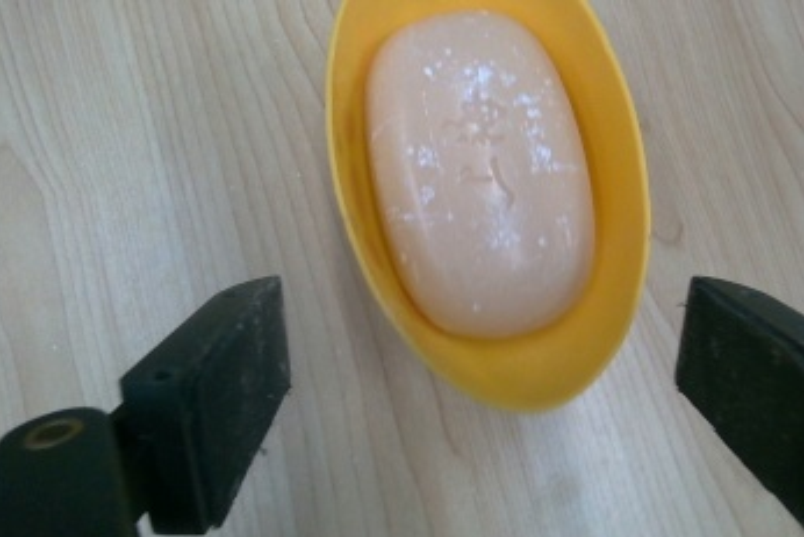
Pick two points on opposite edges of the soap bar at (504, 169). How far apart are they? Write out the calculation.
Physical span ≈ 5.5 cm
Edges: (377, 197), (581, 153)
Span in pixels = sqrt((581 - 377)^2 + (197 - 153)^2) = 209 px
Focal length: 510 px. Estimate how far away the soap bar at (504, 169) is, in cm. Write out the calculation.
Distance = focal length * physical span / span in pixels = 510 * 5.5 / 209 = 13.4 cm
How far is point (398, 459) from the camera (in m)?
0.170
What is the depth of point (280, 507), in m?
0.168
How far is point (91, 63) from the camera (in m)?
0.185
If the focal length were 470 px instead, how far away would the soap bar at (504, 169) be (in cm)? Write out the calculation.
Distance = focal length * physical span / span in pixels = 470 * 5.5 / 209 = 12.4 cm
